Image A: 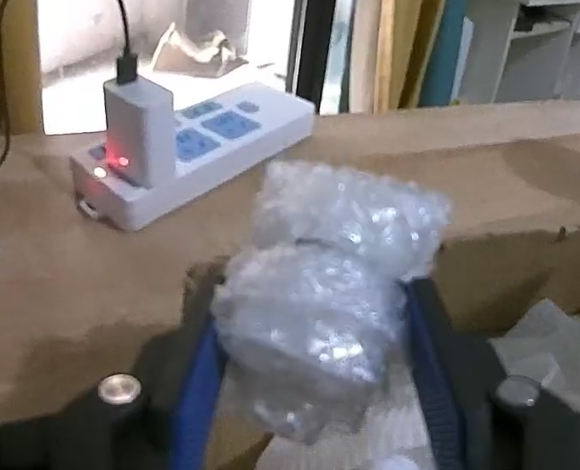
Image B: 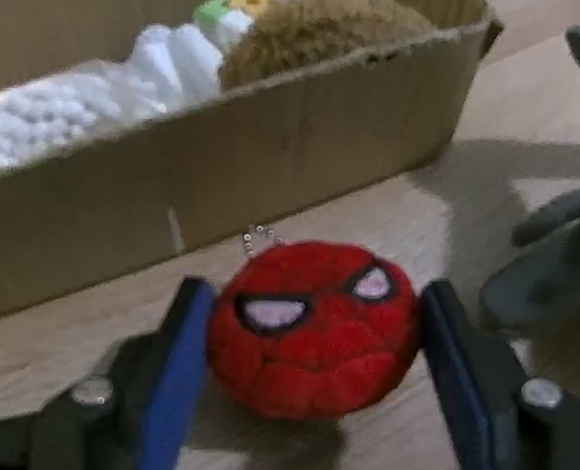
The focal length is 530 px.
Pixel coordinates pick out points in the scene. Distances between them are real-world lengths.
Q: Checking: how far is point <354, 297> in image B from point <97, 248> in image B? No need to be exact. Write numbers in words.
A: Eight centimetres
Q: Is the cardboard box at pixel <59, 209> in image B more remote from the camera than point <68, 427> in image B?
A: Yep
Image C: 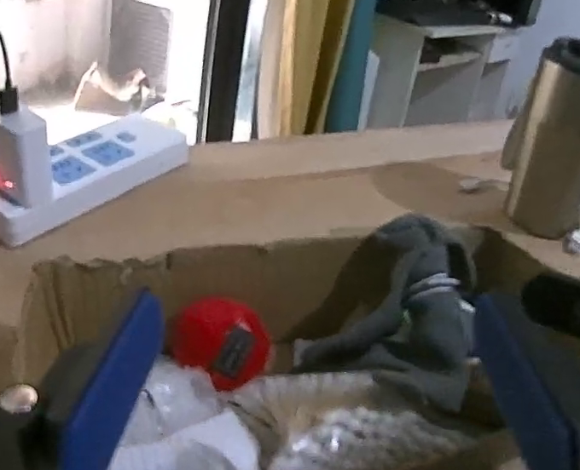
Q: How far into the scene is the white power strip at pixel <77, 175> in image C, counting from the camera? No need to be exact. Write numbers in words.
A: Thirty-seven centimetres
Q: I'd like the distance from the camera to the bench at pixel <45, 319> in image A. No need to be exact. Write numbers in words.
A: Twenty-six centimetres
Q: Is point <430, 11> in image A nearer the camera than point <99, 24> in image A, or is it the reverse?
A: Point <430, 11> in image A
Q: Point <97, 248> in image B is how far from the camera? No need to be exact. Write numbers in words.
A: Fourteen centimetres
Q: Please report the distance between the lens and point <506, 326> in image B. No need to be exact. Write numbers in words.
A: Fifteen centimetres
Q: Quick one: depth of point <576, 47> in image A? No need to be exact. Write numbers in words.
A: One hundred fifty-four centimetres
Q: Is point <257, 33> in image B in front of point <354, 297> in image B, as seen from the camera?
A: Nope
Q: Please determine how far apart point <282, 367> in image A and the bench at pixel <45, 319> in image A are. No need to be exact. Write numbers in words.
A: Twenty centimetres
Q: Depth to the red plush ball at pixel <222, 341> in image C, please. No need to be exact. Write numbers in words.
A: Twenty-four centimetres
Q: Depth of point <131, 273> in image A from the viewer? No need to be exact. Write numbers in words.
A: Twenty-nine centimetres
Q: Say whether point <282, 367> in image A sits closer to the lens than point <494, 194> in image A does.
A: Yep
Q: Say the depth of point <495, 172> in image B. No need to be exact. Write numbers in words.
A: Twenty centimetres
